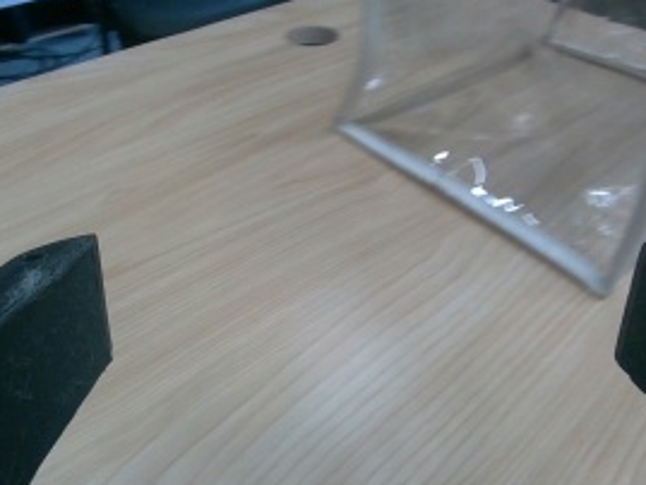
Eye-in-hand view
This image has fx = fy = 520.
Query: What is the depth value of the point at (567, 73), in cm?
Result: 43.0cm
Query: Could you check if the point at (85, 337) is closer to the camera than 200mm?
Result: yes
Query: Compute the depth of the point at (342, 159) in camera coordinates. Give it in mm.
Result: 341mm
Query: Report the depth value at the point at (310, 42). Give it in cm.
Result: 47.6cm
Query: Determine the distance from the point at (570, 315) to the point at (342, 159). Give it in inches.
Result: 6.5in
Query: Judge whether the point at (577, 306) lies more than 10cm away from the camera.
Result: yes
